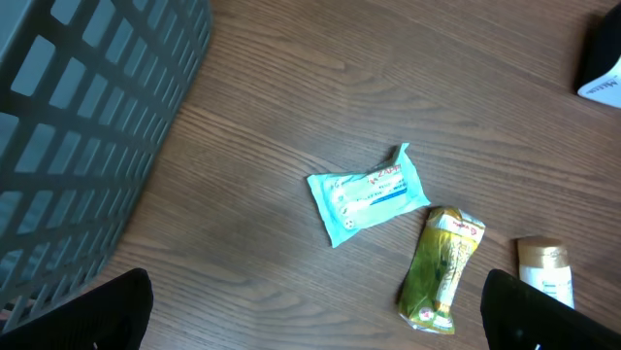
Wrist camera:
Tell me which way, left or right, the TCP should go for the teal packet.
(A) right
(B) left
(A)
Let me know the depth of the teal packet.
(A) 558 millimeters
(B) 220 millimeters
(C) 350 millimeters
(C)
